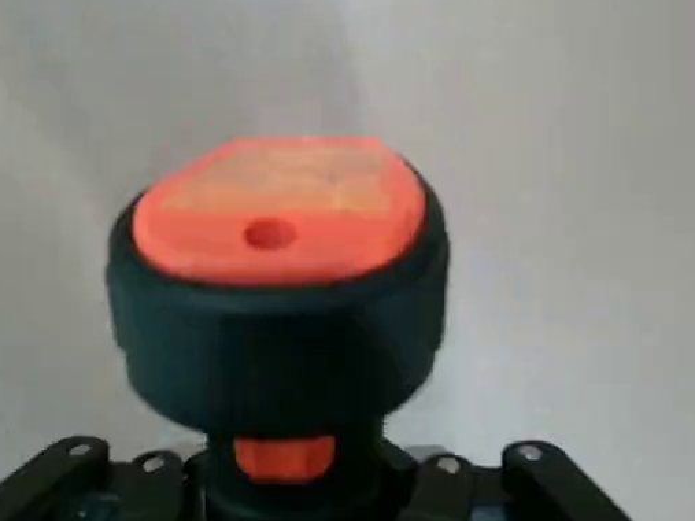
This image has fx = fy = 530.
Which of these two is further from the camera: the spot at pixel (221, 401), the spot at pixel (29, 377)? The spot at pixel (29, 377)
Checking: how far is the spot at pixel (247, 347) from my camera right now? 7.4 cm
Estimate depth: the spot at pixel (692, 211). 24.9 cm
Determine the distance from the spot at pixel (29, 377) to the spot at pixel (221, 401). 22.4 cm
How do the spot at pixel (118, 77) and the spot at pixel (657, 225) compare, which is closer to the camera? The spot at pixel (118, 77)
